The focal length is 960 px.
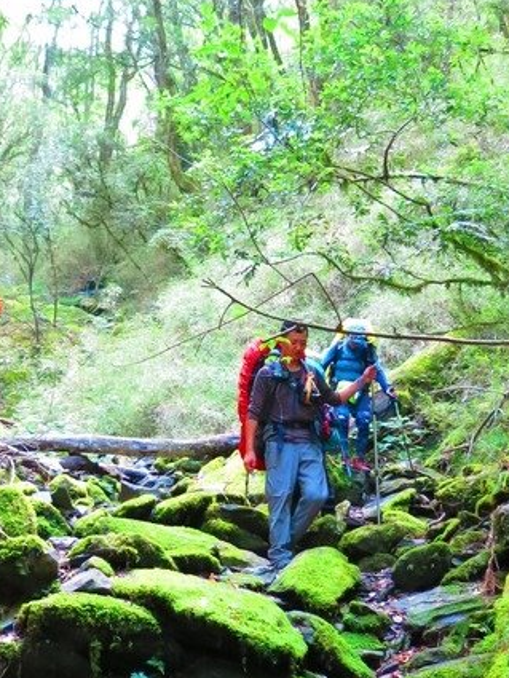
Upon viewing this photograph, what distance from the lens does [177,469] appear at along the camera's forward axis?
12.7 meters

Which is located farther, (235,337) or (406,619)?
(235,337)

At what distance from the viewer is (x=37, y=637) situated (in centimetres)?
600

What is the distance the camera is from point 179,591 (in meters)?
6.48

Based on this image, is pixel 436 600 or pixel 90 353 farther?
pixel 90 353

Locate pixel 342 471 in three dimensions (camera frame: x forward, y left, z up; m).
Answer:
(10.83, -0.99, -1.50)

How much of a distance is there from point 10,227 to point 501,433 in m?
16.8

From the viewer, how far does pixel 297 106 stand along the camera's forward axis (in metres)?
11.2

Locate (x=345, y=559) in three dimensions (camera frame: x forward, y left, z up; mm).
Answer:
(8968, -851, -2065)

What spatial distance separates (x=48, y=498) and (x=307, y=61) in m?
6.10

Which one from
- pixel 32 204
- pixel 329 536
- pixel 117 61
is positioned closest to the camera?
pixel 329 536

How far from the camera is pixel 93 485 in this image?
1047cm

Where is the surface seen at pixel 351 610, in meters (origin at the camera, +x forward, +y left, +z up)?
(8.11, -0.82, -2.30)

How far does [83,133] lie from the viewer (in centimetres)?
2563

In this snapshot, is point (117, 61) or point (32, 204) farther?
point (117, 61)

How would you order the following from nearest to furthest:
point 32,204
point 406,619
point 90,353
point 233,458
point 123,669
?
point 123,669 → point 406,619 → point 233,458 → point 90,353 → point 32,204

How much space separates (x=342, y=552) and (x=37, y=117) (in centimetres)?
1944

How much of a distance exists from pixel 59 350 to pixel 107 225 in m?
5.80

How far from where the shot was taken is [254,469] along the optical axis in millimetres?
9488

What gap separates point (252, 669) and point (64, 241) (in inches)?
801

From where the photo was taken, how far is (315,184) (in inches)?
421

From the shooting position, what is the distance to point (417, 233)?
10.5 meters

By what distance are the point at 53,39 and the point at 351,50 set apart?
20.0m
